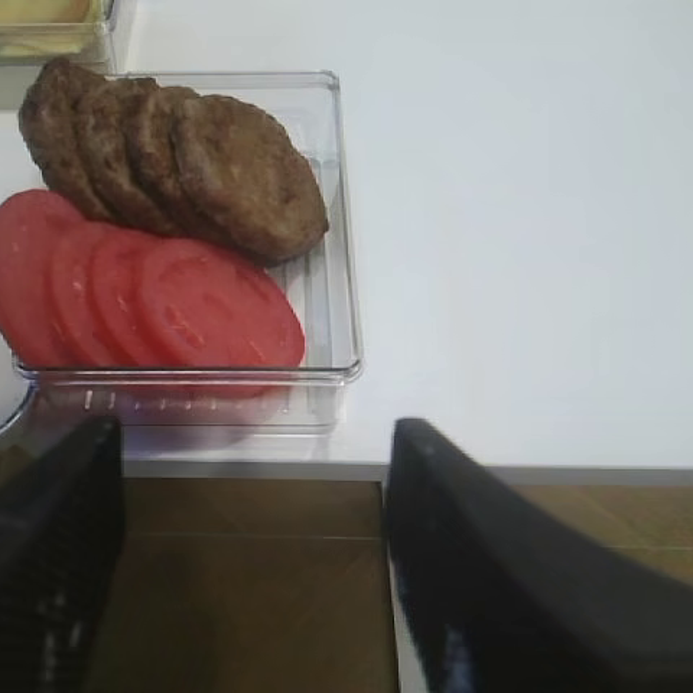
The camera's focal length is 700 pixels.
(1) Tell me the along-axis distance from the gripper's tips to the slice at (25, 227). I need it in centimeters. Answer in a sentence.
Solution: Along where the gripper points, the separation between its tips and the slice at (25, 227) is 16.5 centimeters.
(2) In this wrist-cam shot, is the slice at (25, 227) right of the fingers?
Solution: No
